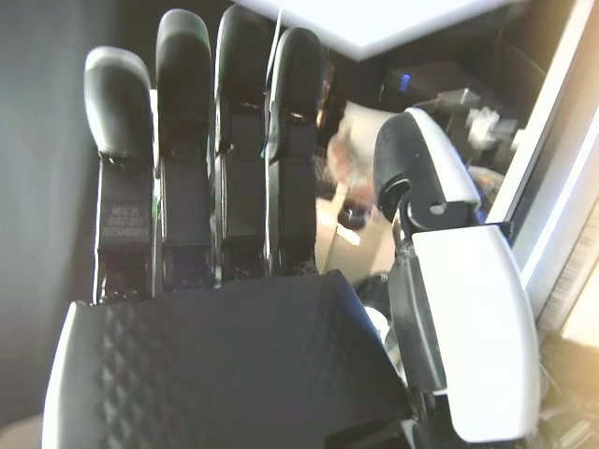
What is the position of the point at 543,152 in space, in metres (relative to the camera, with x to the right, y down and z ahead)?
(0.357, -0.130, 0.421)

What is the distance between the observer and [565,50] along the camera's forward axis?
42.8cm

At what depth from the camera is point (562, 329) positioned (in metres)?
0.350

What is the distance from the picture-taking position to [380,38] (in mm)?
398

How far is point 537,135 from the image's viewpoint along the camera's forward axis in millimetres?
435

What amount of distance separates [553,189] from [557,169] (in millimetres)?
29

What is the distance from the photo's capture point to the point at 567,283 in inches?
14.12

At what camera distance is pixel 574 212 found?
0.371m

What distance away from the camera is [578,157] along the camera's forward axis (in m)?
0.380

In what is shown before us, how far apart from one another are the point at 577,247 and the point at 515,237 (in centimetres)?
8.1

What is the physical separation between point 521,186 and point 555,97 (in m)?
0.143

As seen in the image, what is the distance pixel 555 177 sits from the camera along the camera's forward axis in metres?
0.400

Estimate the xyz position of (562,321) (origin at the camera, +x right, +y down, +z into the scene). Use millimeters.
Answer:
(325, 100, 353)

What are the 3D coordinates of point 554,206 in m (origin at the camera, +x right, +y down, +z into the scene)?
(0.348, -0.047, 0.392)

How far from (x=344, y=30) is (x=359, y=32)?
21 millimetres

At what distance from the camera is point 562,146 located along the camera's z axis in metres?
0.401
